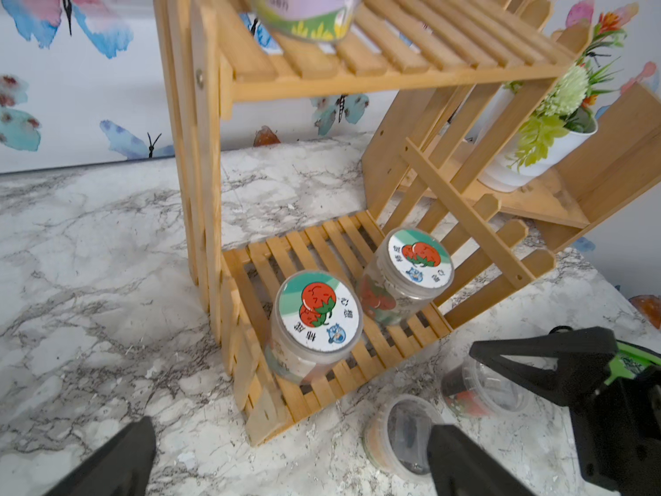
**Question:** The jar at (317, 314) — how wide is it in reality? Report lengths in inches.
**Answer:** Probably around 3.2 in.

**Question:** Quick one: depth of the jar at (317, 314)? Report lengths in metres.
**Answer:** I'd estimate 0.266 m.

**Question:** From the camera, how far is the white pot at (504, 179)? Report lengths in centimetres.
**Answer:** Around 45.2 cm.

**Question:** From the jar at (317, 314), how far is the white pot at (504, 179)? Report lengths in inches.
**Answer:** Roughly 15.5 in.

